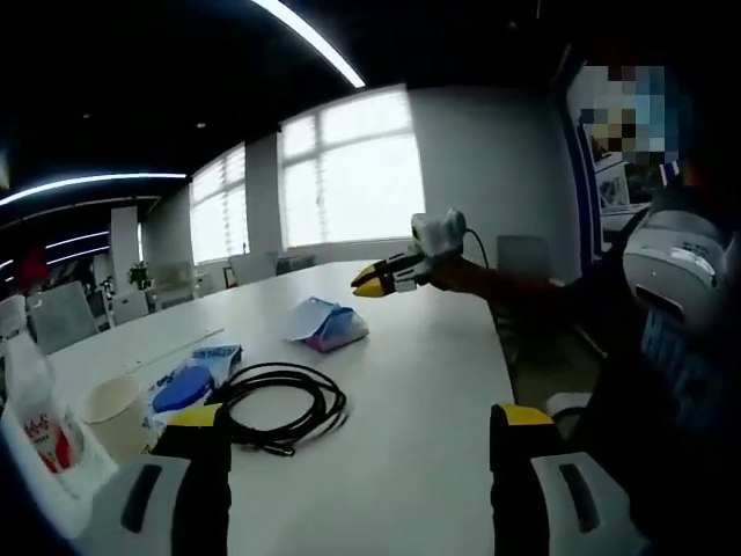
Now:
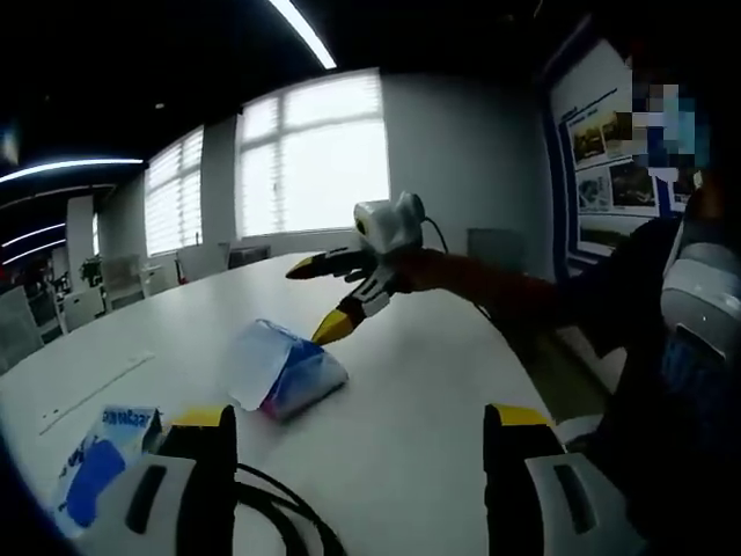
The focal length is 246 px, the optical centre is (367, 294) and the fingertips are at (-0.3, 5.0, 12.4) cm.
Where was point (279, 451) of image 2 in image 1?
[320, 365]
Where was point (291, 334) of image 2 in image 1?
[334, 304]
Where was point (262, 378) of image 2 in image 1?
[315, 324]
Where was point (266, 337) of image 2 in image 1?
[316, 306]
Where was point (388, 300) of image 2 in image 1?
[415, 287]
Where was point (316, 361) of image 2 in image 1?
[349, 316]
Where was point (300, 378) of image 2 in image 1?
[337, 326]
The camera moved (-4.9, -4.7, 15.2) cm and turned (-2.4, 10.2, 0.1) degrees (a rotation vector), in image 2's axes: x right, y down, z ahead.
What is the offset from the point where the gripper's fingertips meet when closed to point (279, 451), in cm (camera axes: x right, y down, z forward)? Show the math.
Same point in image 1: (320, 365)
Lens distortion: too large to triangulate
Depth by eye ≈ 16.6 cm
Right of the camera ≈ -7.4 cm
Down from the camera ≈ 13.1 cm
Offset = (right, down, depth) - fingertips = (-7.4, 13.1, 16.6) - (-0.3, 5.0, 12.4) = (-7.1, 8.1, 4.2) cm
Between the fingers? no
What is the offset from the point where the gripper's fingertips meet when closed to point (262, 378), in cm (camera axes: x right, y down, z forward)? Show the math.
Same point in image 1: (315, 324)
Lens distortion: too large to triangulate
Depth by eye ≈ 20.6 cm
Right of the camera ≈ -9.9 cm
Down from the camera ≈ 7.8 cm
Offset = (right, down, depth) - fingertips = (-9.9, 7.8, 20.6) - (-0.3, 5.0, 12.4) = (-9.6, 2.8, 8.2) cm
Between the fingers? no
